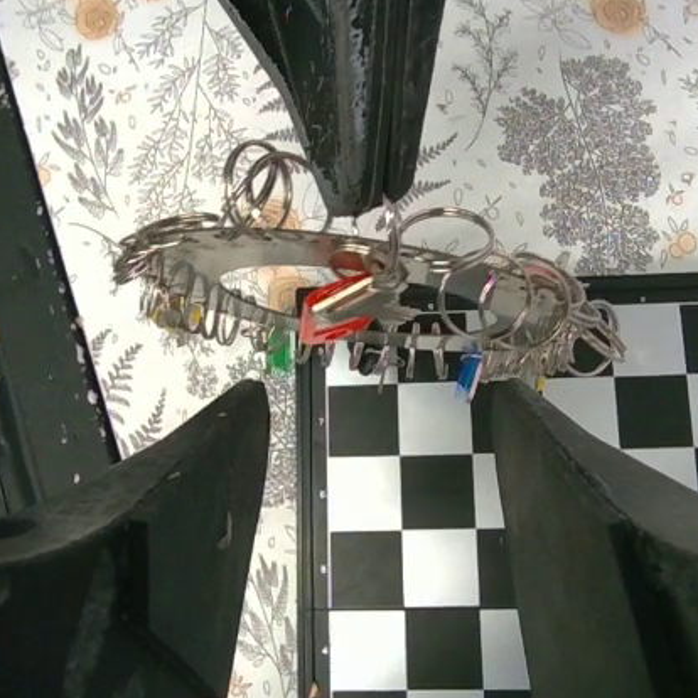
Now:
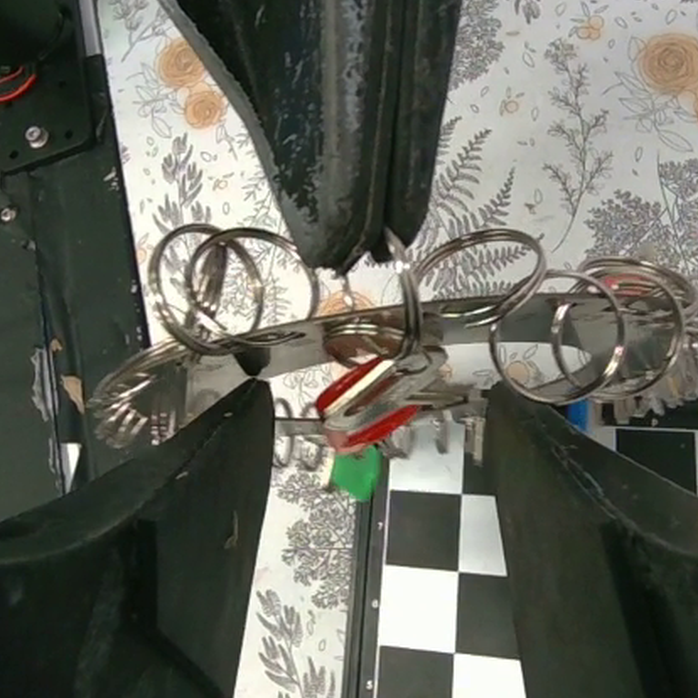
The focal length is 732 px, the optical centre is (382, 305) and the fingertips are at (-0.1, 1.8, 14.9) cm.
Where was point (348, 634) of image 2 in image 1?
[298, 527]
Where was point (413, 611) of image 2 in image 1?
[360, 497]
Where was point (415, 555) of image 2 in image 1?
[358, 447]
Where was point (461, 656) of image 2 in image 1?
[408, 532]
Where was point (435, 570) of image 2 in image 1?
[378, 456]
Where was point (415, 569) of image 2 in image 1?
[358, 457]
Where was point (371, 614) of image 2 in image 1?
[319, 505]
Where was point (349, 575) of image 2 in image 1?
[294, 473]
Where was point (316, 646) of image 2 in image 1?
[266, 544]
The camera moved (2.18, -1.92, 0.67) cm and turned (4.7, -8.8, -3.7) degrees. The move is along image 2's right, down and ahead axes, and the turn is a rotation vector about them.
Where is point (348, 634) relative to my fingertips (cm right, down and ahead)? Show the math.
Same point in image 1: (298, 527)
Lens distortion: small
With the camera's turn undone = (298, 527) rotated by (-4.7, 8.8, 3.7) degrees = (394, 590)
Shift in x = 394 - 348 = 46 px
Pixels from centre = 394 - 382 = 12 px
Depth = (focal length * move right - pixels from centre * move ahead) / shift = (732 * 2.18 - 12 * 0.67) / 46 = (1595.76 - 8.04) / 46 = 1587.72 / 46 = 34.5 cm
Right of the camera ~ -1.7 cm
Down from the camera ~ 15.7 cm
From the fingertips = (right, down, depth) - fingertips = (-1.7, 15.7, 34.5) - (-0.1, 1.8, 14.9) = (-1.6, 13.9, 19.6) cm
If I closed now, would that point be between the fingertips? no
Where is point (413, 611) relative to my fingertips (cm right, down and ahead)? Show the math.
Same point in image 1: (360, 497)
Lens distortion: small
With the camera's turn undone = (360, 497) rotated by (-4.7, 8.8, 3.7) degrees = (459, 566)
Shift in x = 459 - 413 = 46 px
Pixels from centre = 459 - 382 = 77 px
Depth = (focal length * move right - pixels from centre * move ahead) / shift = (732 * 2.18 - 77 * 0.67) / 46 = (1595.76 - 51.59) / 46 = 1544.17 / 46 = 33.6 cm
Right of the camera = (x - centre x) * depth / focal length = (413 - 382) * 33.6 / 732 = 1.4 cm
Down from the camera = (y - centre y) * depth / focal length = (611 - 305) * 33.6 / 732 = 14.0 cm
From the fingertips = (right, down, depth) - fingertips = (1.4, 14.0, 33.6) - (-0.1, 1.8, 14.9) = (1.5, 12.2, 18.7) cm
If I closed now, would that point be between the fingertips? no
